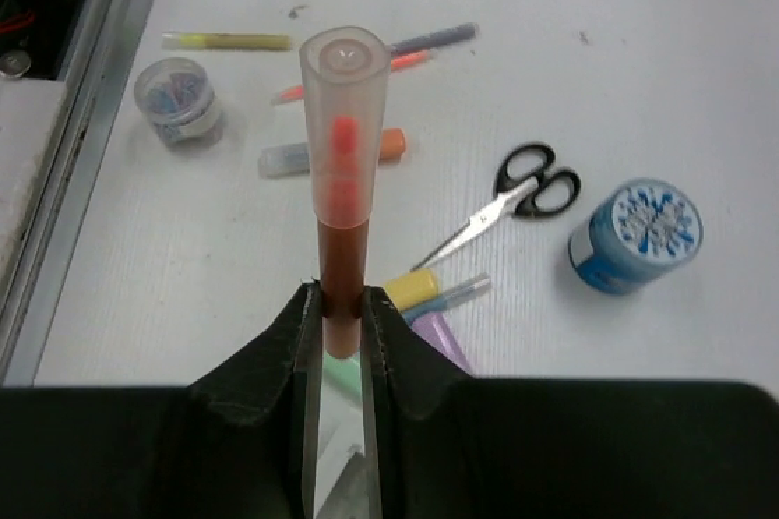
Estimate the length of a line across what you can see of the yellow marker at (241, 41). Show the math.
True size ≈ 12.1 cm
Edges: (162, 41), (291, 41)
Size in pixels = 291 - 162 = 129 px
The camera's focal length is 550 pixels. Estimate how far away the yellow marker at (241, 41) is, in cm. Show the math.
Distance = focal length * true size / size in pixels = 550 * 12.1 / 129 = 51.6 cm
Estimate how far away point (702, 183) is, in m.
0.450
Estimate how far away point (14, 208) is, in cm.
44.6
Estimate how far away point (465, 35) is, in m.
0.506
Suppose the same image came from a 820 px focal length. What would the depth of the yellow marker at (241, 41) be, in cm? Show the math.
Distance = focal length * true size / size in pixels = 820 * 12.1 / 129 = 76.9 cm
